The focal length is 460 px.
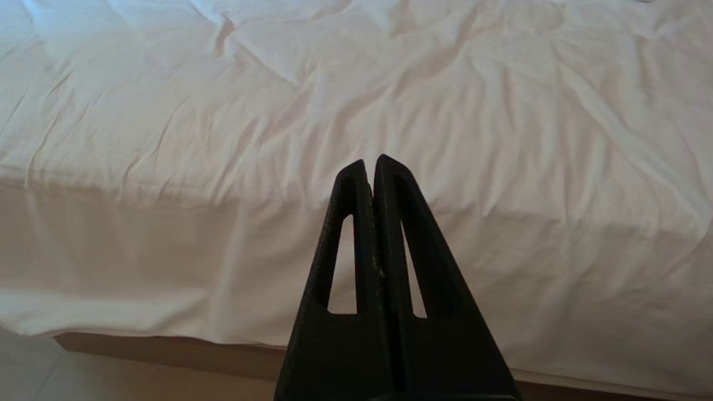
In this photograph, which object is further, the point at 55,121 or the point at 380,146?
the point at 55,121

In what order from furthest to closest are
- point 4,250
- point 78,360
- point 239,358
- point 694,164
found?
point 78,360 > point 239,358 > point 4,250 > point 694,164

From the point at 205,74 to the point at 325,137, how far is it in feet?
0.59

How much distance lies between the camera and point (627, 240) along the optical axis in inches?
16.14

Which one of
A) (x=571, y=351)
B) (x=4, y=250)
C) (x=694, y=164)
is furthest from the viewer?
(x=4, y=250)

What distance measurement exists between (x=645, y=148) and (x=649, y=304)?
0.14m

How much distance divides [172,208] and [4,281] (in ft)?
1.11

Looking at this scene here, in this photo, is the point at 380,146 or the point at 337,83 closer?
the point at 380,146

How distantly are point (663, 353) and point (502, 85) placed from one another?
12.34 inches

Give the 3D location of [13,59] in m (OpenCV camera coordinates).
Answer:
(-0.428, -0.177, 0.545)

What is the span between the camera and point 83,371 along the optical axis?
0.85m

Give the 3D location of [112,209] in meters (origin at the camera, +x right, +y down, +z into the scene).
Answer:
(-0.254, 0.009, 0.464)

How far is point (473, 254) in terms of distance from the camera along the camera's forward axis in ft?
1.43

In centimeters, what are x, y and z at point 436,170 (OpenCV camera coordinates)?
(7.3, -2.8, 42.8)

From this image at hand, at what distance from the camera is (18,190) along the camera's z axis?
0.47 m

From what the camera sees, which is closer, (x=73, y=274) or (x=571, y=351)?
(x=571, y=351)

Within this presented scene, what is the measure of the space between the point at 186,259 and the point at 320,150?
0.20m

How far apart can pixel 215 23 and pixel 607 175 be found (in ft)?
1.68

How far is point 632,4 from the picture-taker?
64.3 centimetres

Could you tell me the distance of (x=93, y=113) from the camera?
1.566ft

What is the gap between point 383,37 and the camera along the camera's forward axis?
58.4 cm

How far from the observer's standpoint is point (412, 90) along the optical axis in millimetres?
491

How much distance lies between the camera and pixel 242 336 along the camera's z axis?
0.54 m
